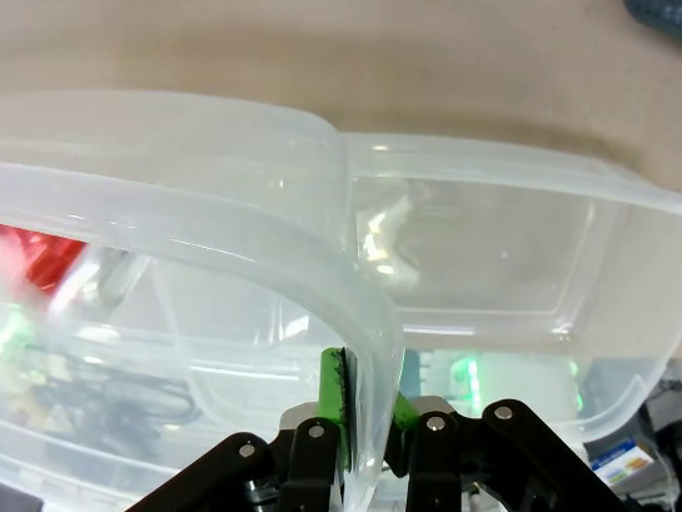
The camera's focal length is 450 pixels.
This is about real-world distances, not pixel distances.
**Question:** Give me the direct distance from the point at (452, 232) to the point at (559, 158).
**Answer:** The point at (559, 158) lies at a distance from the point at (452, 232) of about 9.4 cm.

**Question:** Can you tell how far the point at (615, 416) is from the camera?
**Answer:** The point at (615, 416) lies at roughly 29.0 cm from the camera.

**Question:** What is the direct line distance between the point at (383, 219) and the point at (227, 456)?
**Answer:** In the real scene, the point at (383, 219) and the point at (227, 456) are separated by 24.0 cm, point to point.

**Question:** Estimate how far the point at (333, 113) lies from the point at (615, 416) in the physical scene.
**Answer:** Between the point at (615, 416) and the point at (333, 113), the distance is 30.3 cm.

**Question:** Can you tell how far the point at (383, 219) is from the camera?
**Answer:** Judging by eye, the point at (383, 219) is 31.8 cm from the camera.

